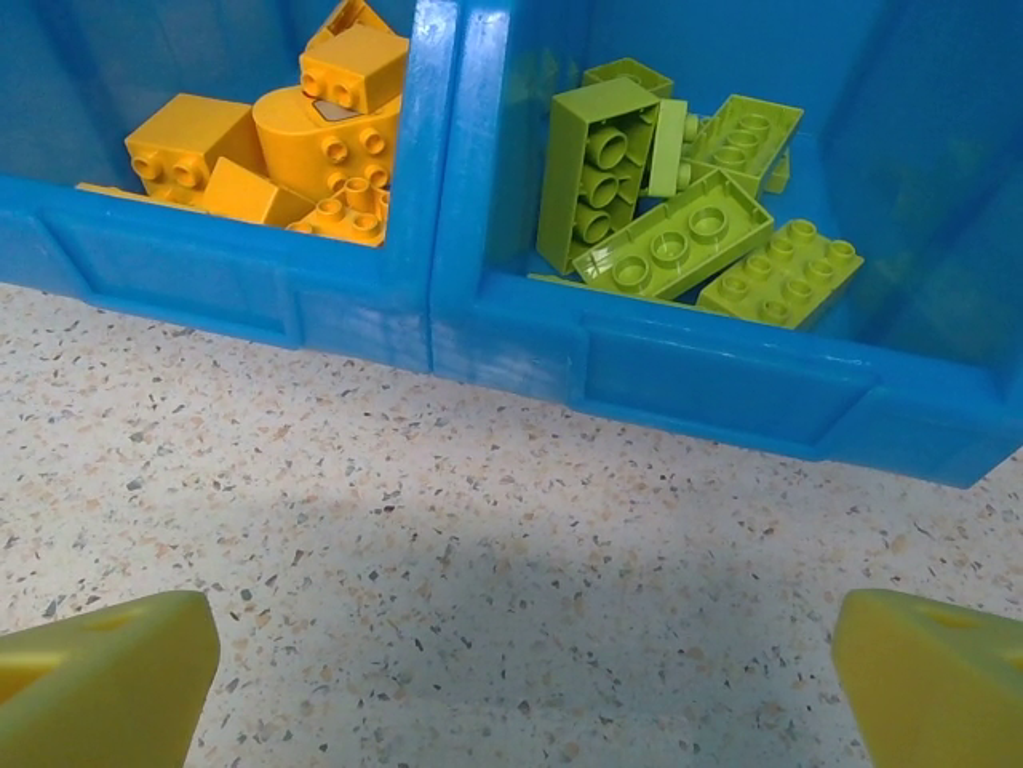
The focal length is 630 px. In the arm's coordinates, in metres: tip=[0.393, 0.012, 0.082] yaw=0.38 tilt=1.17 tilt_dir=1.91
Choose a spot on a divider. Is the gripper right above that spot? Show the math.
Divider: at (432, 159)
Where the gripper would land: (498, 732)
Offset right in the image ≈ -0.021 m
Offset up in the image ≈ 0.103 m
Image right, in the arm's axes = (cos(yaw), sin(yaw)) = (cos(0.38), sin(0.38)) = (0.929, 0.371)
Image up, in the arm's axes = (-sin(yaw), cos(yaw)) = (-0.371, 0.929)
Move = offset right × image right + offset up × image up = -0.021 × (0.929, 0.371) + 0.103 × (-0.371, 0.929) = (-0.058, 0.088) m
Goal = tip + move = (0.393, 0.012) + (-0.058, 0.088) = (0.335, 0.100) m
Distance to move = √((-0.058)² + 0.088²) = 0.105 m
Lined up (within 0.02 m)? 0.105 ≥ 0.02, so no
